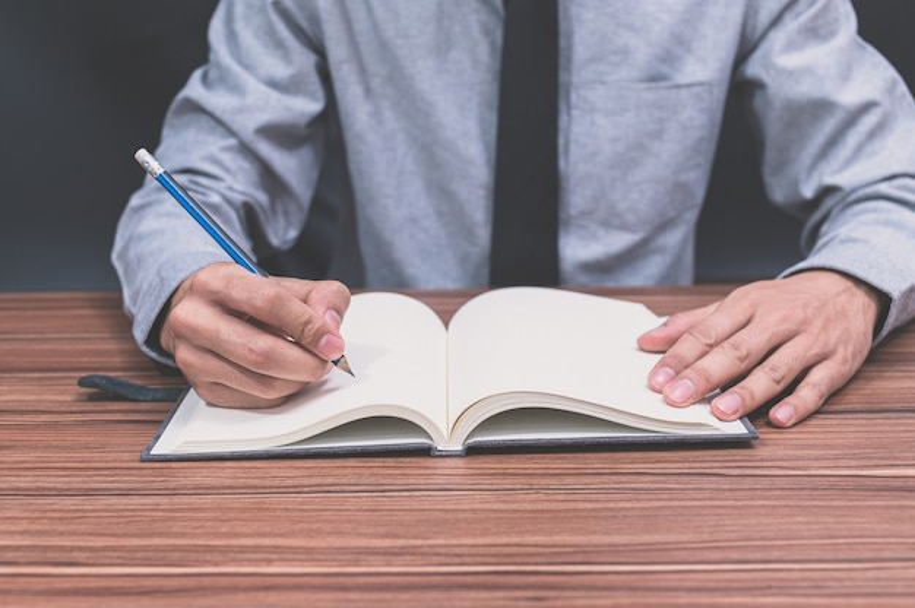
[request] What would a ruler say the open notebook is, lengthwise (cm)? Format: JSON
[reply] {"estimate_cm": 28.5}
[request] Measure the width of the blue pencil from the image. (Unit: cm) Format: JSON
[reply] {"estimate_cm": 0.6}
